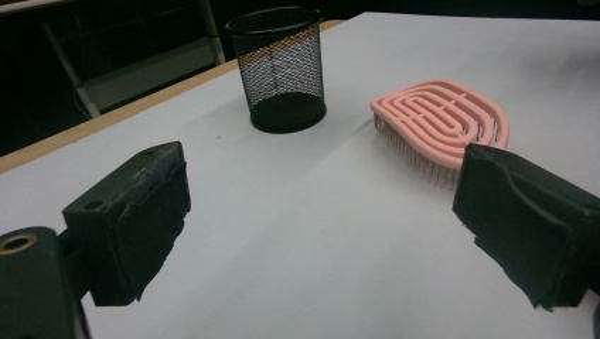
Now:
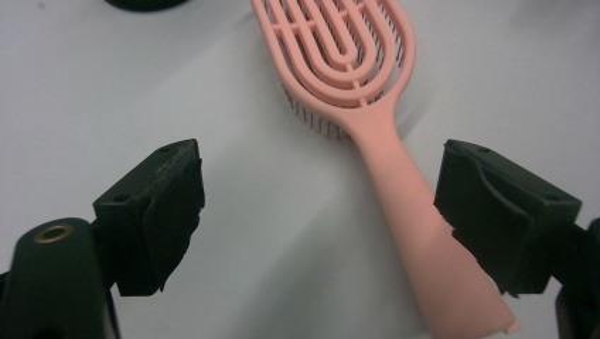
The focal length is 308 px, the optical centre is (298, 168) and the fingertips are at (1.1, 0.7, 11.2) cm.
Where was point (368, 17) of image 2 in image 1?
[460, 108]
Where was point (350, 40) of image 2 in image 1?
[454, 120]
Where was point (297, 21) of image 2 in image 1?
[412, 115]
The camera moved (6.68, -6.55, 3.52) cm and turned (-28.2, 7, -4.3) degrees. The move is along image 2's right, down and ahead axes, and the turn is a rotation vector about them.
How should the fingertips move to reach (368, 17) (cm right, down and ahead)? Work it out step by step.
Match in image 1: (460, 108)
Lens distortion: small
With the camera's turn undone = (460, 108) rotated by (28.2, -7, 4.3) degrees = (457, -57)
Disparity in x = 457 − 368 = 89 px
Pixels from centre = 457 − 298 = 159 px
Depth = (focal length × move right − pixels from centre × move ahead) / disparity = (308 × 6.68 − 159 × 3.52) / 89 = (2057.44 − 559.68) / 89 = 1497.76 / 89 = 16.8 cm
Right of the camera = (x − centre x) × depth / focal length = (368 − 298) × 16.8 / 308 = 3.8 cm
Down from the camera = (y − centre y) × depth / focal length = (17 − 168) × 16.8 / 308 = -8.2 cm
Offset = (right, down, depth) − fingertips = (3.8, -8.2, 16.8) − (1.1, 0.7, 11.2) = (2.7, -8.9, 5.6) cm
Between the fingers? no
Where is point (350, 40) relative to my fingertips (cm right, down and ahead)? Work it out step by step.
Match in image 1: (454, 120)
Lens distortion: small
With the camera's turn undone = (454, 120) rotated by (28.2, -7, 4.3) degrees = (446, -41)
Disparity in x = 446 − 350 = 96 px
Pixels from centre = 446 − 298 = 148 px
Depth = (focal length × move right − pixels from centre × move ahead) / disparity = (308 × 6.68 − 148 × 3.52) / 96 = (2057.44 − 520.96) / 96 = 1536.48 / 96 = 16.0 cm
Right of the camera = (x − centre x) × depth / focal length = (350 − 298) × 16.0 / 308 = 2.7 cm
Down from the camera = (y − centre y) × depth / focal length = (40 − 168) × 16.0 / 308 = -6.6 cm
Offset = (right, down, depth) − fingertips = (2.7, -6.6, 16.0) − (1.1, 0.7, 11.2) = (1.6, -7.3, 4.8) cm
Between the fingers? no
